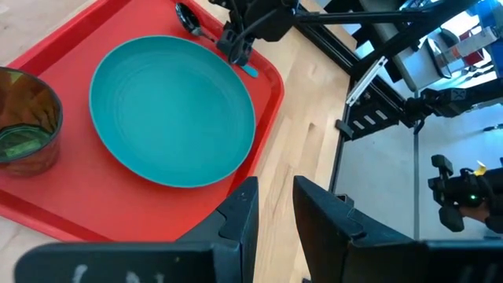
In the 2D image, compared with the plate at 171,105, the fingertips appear lower.
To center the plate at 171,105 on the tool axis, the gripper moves 14.6 cm left and 2.8 cm down.
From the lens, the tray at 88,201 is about 32.4 cm away.
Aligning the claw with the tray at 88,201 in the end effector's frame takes 22.3 cm left and 12.5 cm down.
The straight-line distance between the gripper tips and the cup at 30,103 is 30.7 cm.
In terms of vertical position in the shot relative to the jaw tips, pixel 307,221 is further down.
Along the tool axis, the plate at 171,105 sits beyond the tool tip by 31.6 cm.
